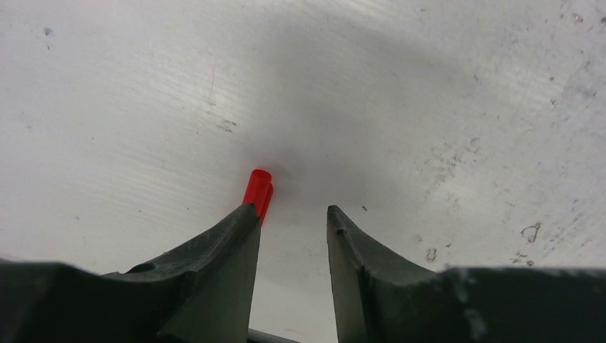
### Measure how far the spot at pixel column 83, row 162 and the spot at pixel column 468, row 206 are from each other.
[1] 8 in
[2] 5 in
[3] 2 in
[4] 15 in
1

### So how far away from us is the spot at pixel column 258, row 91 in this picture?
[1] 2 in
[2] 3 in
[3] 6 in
3

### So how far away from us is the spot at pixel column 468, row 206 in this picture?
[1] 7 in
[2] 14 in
1

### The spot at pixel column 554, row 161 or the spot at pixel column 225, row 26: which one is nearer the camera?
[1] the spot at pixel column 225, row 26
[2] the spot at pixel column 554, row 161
1

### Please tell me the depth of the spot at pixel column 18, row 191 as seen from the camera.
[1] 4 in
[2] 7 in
2

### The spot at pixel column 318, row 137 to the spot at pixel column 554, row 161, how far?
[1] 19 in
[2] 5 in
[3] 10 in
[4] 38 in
2

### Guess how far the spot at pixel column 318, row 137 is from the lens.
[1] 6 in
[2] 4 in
1

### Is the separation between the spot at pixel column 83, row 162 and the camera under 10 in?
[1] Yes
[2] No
1

